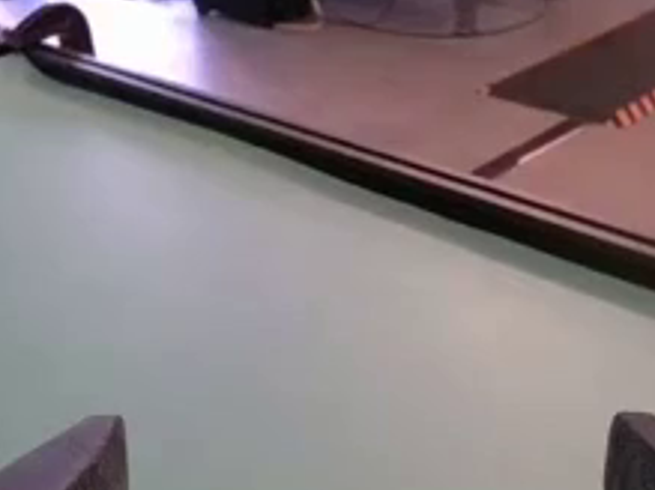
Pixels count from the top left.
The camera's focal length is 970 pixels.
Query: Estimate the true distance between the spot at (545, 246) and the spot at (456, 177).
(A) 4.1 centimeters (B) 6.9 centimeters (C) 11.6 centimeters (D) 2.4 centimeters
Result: B
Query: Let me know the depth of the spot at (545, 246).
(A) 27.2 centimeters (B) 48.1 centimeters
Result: B
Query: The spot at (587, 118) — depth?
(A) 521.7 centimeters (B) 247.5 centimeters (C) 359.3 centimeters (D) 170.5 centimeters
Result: B
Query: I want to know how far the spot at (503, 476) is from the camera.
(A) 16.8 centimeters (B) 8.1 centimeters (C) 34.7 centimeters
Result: C
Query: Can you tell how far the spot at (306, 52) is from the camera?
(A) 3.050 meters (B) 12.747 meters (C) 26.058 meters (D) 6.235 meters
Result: A
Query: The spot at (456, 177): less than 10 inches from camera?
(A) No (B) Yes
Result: A
